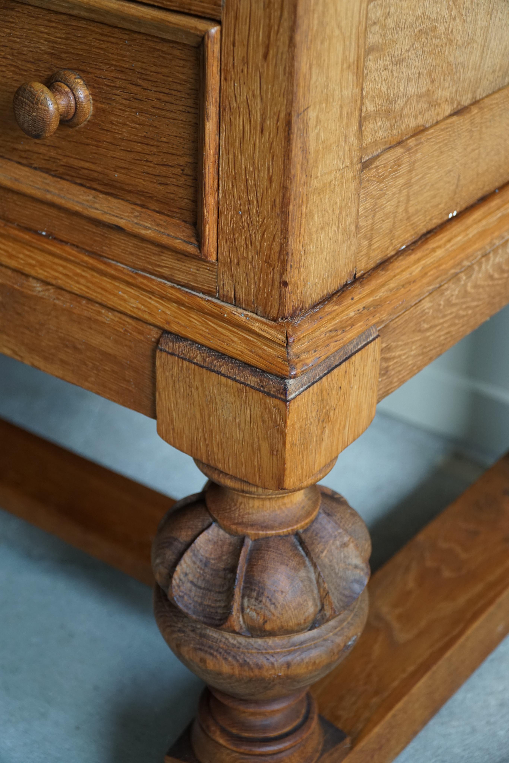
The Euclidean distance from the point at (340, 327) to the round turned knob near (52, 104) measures 0.175 m.
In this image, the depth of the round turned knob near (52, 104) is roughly 0.585 m.
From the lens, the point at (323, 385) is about 0.613 m away.
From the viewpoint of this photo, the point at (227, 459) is 0.635 m away.
